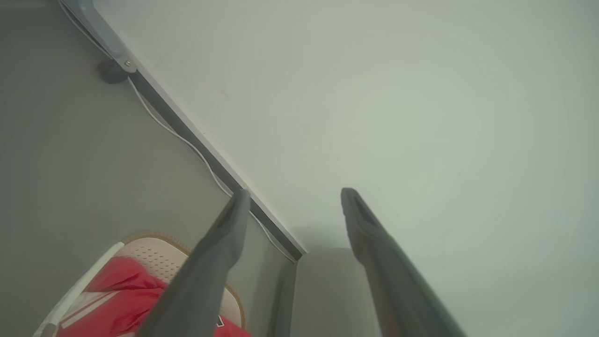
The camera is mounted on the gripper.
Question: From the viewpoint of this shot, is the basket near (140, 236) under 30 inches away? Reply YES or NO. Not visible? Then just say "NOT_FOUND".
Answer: YES

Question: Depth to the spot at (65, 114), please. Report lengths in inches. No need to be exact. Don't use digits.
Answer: eighteen inches

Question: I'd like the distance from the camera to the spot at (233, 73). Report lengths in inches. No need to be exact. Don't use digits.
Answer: twenty-three inches

